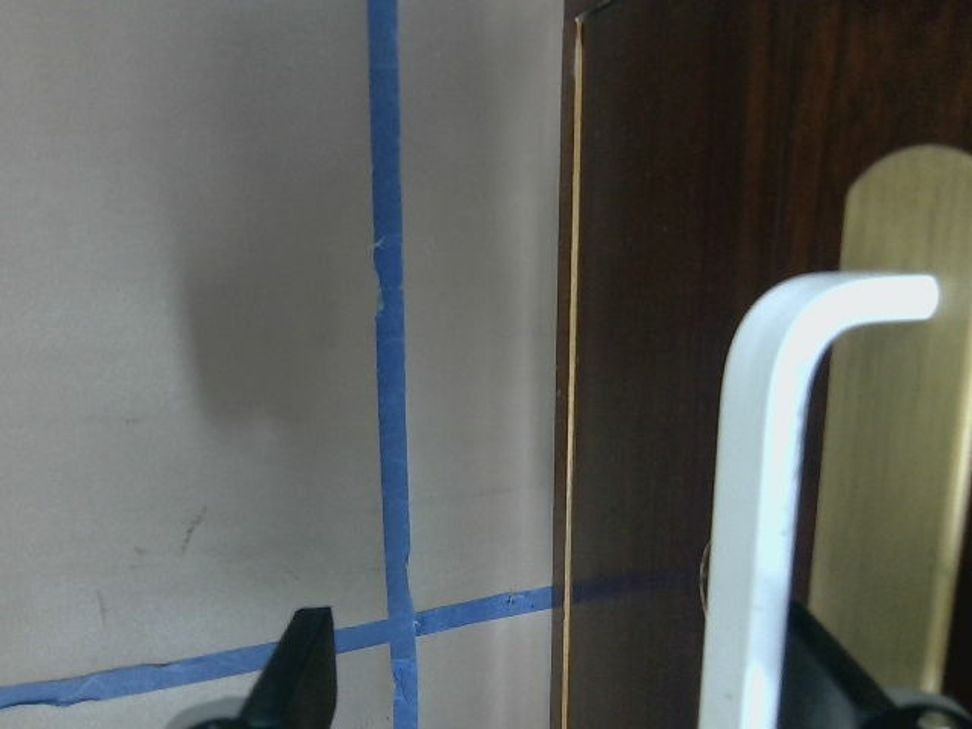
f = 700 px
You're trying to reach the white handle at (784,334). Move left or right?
right
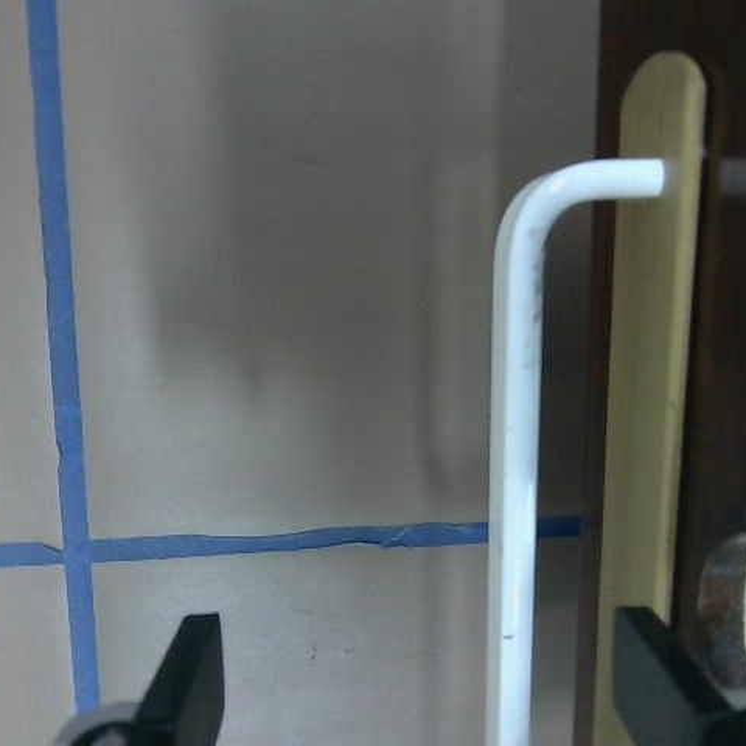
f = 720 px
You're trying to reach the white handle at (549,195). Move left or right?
right
